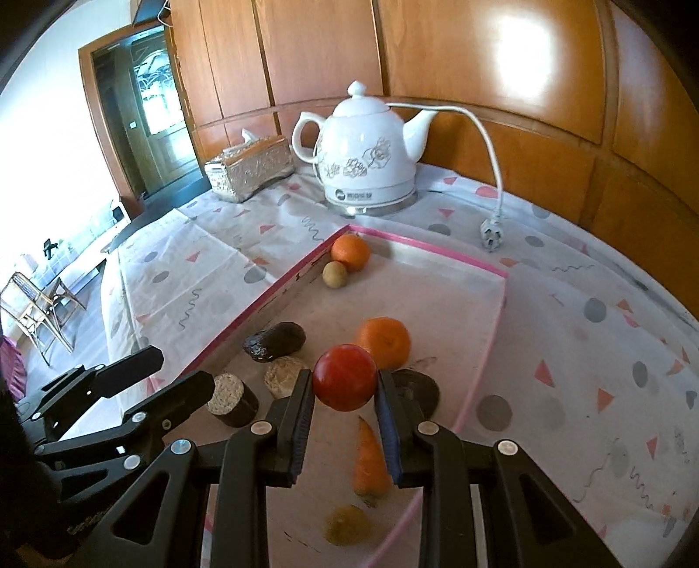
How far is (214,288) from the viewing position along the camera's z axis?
301 millimetres

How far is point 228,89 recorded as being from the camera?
632 mm

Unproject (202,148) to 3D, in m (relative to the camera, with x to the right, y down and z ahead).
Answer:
(-0.724, -0.803, 1.069)

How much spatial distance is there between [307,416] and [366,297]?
0.168 m

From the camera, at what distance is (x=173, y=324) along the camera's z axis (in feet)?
0.868

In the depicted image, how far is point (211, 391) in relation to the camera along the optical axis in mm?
122

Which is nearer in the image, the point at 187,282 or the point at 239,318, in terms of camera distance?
the point at 239,318

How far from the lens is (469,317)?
221mm

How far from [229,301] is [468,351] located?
24.5cm

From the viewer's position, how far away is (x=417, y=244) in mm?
262

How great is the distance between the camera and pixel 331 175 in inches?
13.70

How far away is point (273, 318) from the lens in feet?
0.812

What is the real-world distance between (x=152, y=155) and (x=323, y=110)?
147.72 inches

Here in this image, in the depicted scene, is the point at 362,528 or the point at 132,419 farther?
the point at 362,528

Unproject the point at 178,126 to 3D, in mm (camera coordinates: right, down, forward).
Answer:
(-2358, -2560, 2670)

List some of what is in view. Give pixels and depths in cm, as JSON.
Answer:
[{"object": "pink-rimmed tray", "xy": [437, 250], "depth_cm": 25.0}, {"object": "red tomato", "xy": [345, 377], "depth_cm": 10.8}, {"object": "orange", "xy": [385, 342], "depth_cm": 17.9}]

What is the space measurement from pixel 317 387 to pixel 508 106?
0.431m

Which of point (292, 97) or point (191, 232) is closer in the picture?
point (191, 232)
